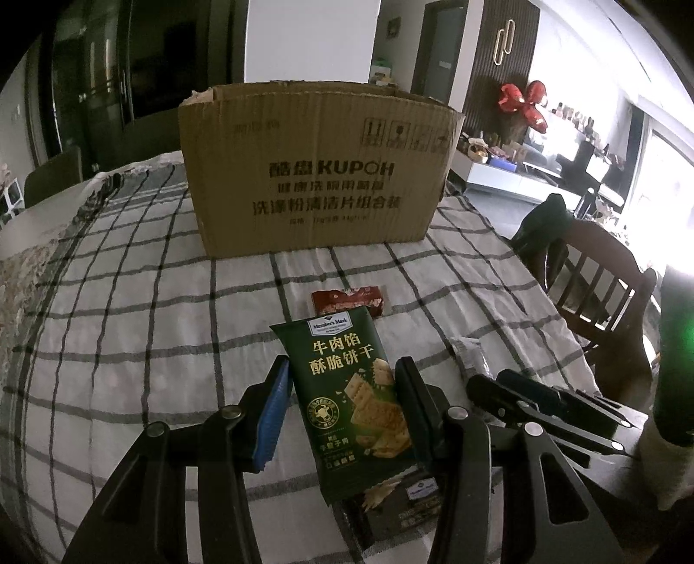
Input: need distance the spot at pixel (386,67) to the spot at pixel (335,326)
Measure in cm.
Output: Around 426.6 centimeters, point to point.
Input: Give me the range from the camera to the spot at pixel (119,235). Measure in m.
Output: Depth: 0.256 meters.
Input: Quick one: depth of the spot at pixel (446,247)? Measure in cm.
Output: I'd estimate 28.8 centimeters.
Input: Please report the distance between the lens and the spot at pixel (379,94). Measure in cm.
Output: Maybe 26.3 centimeters.
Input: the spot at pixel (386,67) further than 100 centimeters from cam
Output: yes
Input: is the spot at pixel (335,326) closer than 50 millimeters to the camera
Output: no
